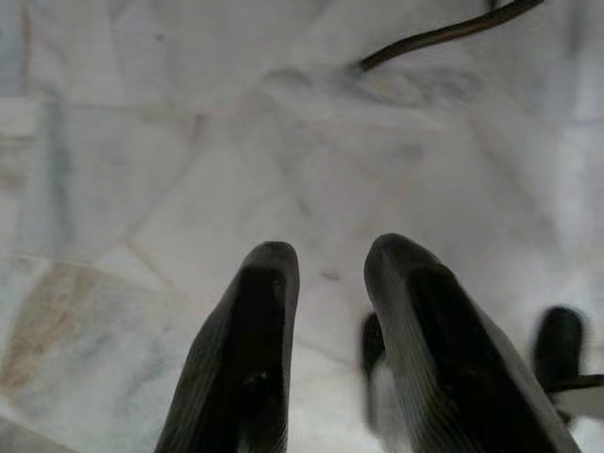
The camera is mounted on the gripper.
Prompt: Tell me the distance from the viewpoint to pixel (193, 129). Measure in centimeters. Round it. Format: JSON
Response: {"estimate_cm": 77}

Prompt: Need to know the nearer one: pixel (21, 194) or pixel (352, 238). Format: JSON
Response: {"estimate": "pixel (352, 238)"}

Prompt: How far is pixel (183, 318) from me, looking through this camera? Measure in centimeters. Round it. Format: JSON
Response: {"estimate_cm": 69}

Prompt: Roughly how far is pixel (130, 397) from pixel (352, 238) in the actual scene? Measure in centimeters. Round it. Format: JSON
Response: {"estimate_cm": 50}

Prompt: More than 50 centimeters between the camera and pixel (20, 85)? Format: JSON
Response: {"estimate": true}

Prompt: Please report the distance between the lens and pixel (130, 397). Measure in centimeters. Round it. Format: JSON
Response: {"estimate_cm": 69}

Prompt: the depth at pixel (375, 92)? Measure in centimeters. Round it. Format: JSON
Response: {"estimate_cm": 70}

